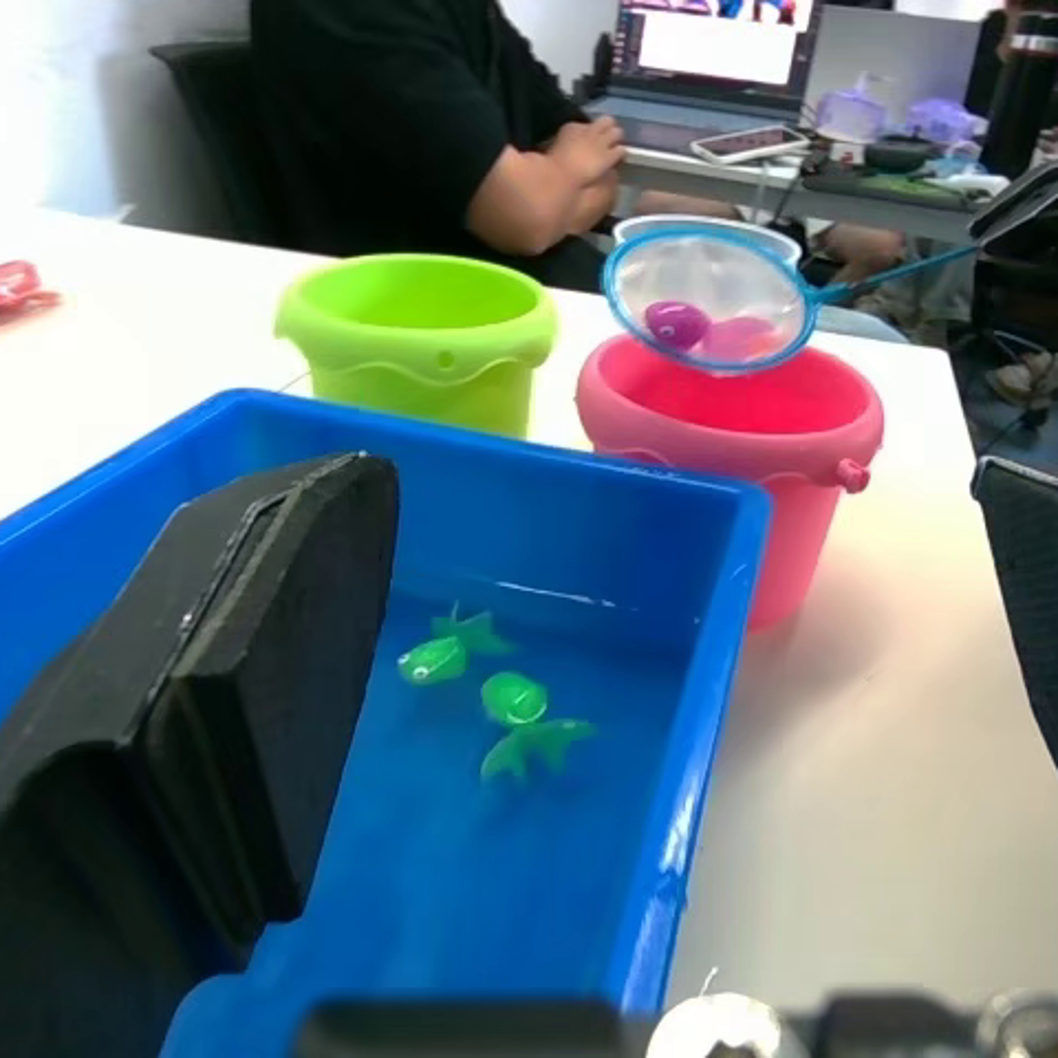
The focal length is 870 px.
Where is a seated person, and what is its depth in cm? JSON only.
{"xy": [446, 122], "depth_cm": 90.7}
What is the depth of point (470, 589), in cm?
29.8
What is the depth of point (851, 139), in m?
1.253
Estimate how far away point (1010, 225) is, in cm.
27.7
